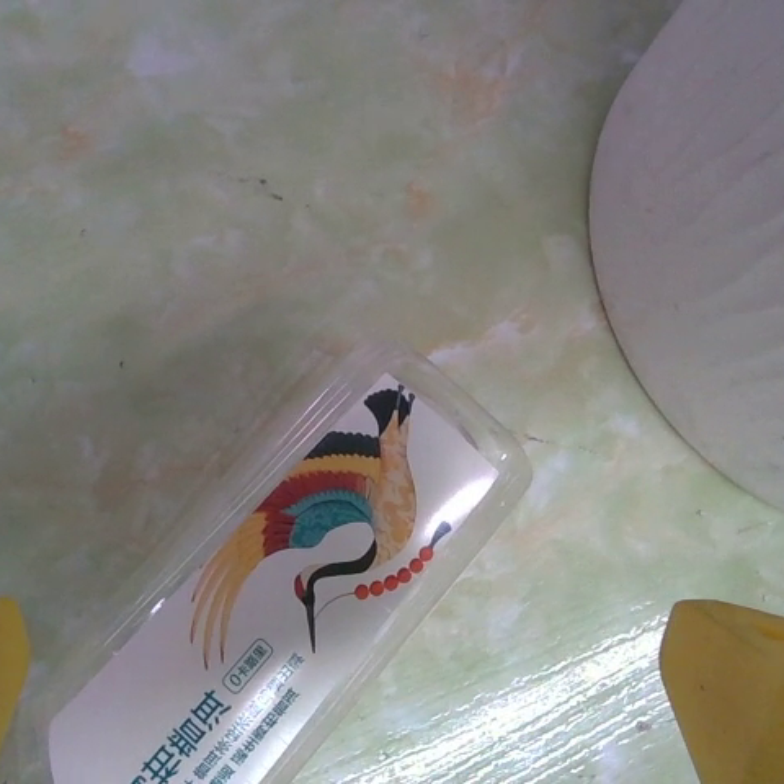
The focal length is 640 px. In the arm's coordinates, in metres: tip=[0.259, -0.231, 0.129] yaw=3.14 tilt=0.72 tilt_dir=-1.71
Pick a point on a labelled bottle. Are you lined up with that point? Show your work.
Labelled bottle: at (302, 562)
Going straight down, the gripper lands at: (317, 567)
Error right in the image ≈ -0.003 m
Error up in the image ≈ 0.001 m
Image right, in the arm's axes = (cos(yaw), sin(yaw)) = (cos(3.14), sin(3.14)) = (-1.000, 0.002)
Image up, in the arm's axes = (-sin(yaw), cos(yaw)) = (-0.002, -1.000)
Move = error right * image right + error up * image up = -0.003 * (-1.000, 0.002) + 0.001 * (-0.002, -1.000) = (0.003, -0.001) m
Target = tip + move = (0.259, -0.231) + (0.003, -0.001) = (0.262, -0.232) m
Distance to move = sqrt(0.003^2 + (-0.001)^2) = 0.003 m
Lined up (within 0.02 m)? 0.003 < 0.02, so yes
